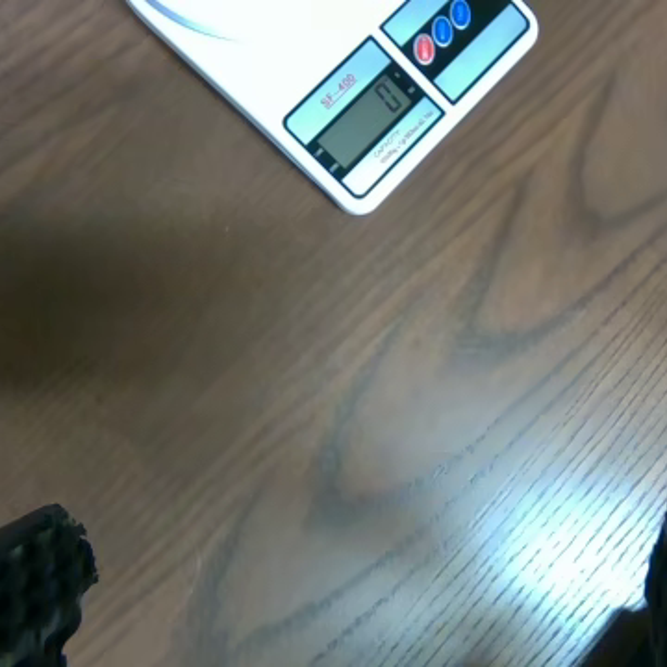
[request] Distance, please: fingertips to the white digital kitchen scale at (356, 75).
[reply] Roughly 267mm.
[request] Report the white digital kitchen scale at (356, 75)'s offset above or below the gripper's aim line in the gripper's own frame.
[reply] 56mm up.
